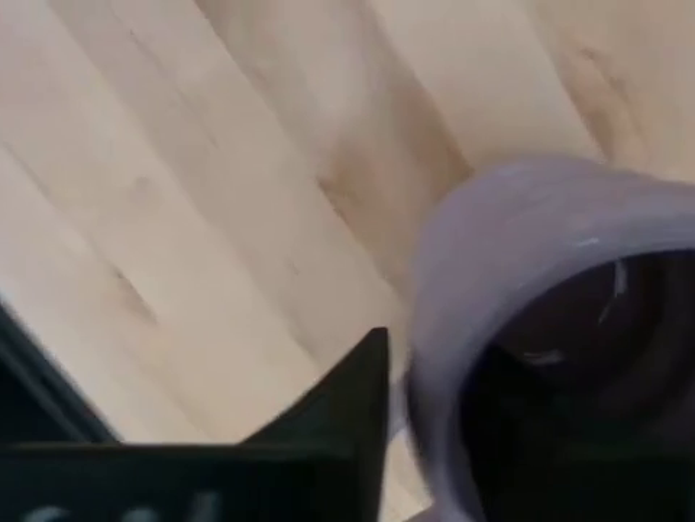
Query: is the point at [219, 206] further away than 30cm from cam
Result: no
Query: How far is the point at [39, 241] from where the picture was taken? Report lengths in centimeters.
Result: about 20.3cm
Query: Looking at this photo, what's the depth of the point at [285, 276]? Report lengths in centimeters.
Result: about 18.8cm
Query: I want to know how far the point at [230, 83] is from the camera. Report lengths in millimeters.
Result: about 174mm
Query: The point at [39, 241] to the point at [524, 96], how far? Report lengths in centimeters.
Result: about 19.9cm
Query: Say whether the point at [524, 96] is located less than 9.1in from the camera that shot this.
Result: yes
